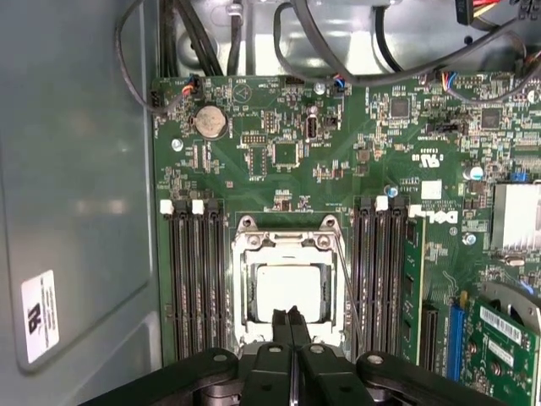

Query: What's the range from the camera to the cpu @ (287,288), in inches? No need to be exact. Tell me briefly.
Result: I'd estimate 9in.
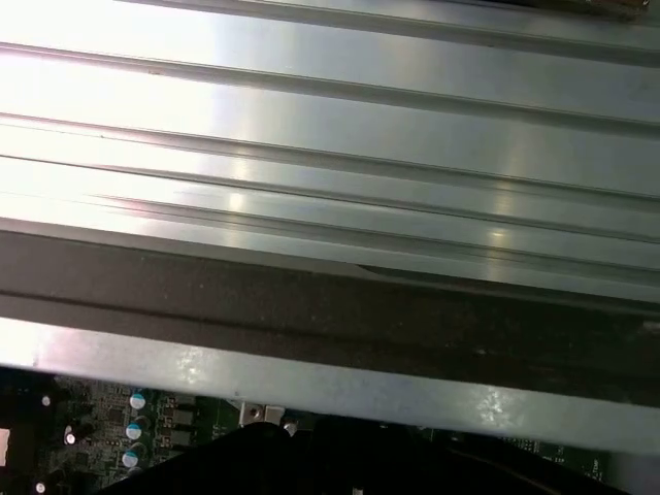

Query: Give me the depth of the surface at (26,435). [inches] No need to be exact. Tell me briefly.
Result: It's about 8in away.
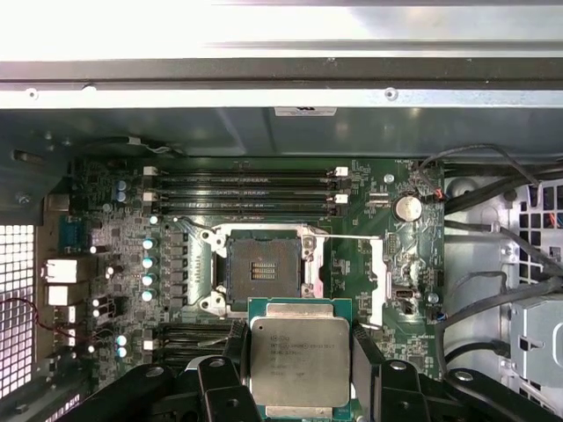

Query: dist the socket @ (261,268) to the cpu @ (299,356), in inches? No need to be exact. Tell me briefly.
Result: 5in
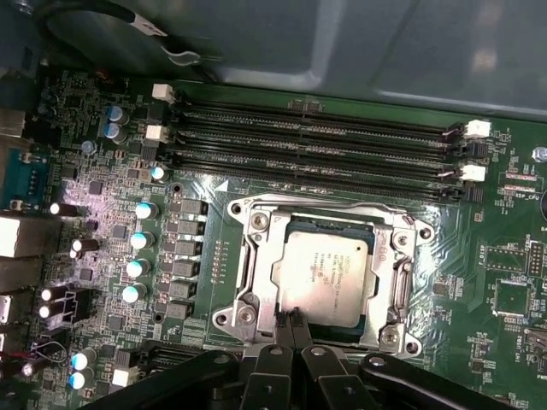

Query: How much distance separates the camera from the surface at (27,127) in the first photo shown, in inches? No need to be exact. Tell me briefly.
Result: The surface at (27,127) in the first photo shown sits about 5in away.
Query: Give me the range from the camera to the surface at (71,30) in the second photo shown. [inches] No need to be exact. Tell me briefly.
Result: It's about 9in away.
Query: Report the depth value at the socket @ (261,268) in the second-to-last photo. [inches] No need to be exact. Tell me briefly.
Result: Roughly 11in from the viewpoint.
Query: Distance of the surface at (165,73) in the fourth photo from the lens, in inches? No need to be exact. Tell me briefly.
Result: The depth is 7in.
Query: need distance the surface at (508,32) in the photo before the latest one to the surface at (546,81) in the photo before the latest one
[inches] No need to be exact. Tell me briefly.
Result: They're about 8in apart.
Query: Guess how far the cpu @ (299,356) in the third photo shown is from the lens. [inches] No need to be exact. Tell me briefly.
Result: Looks like 6in.
